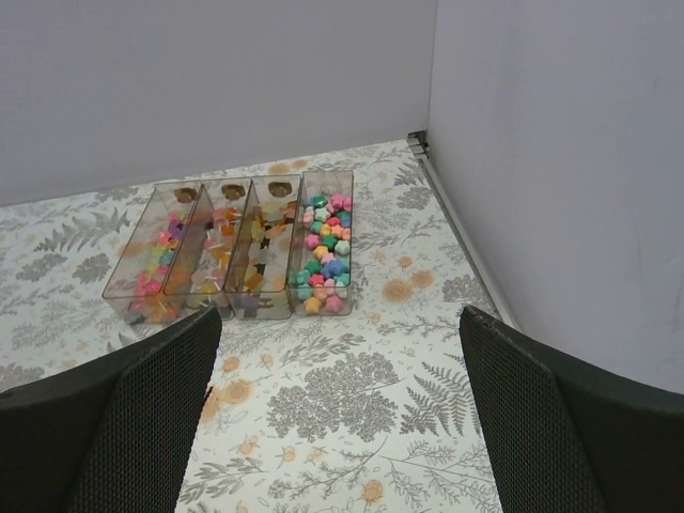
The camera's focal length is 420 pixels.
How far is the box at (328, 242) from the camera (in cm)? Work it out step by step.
Actual size ≈ 8.4 cm
Opposite edges: (293, 242), (351, 243)
Size in the image = √((351 − 293)² + (243 − 242)²) = 58 px
Depth = focal length × actual size / size in the image = 420 × 8.4 / 58 = 60.8 cm
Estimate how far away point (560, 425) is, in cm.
8.0
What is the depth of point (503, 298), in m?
0.56
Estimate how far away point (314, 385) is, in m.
0.49
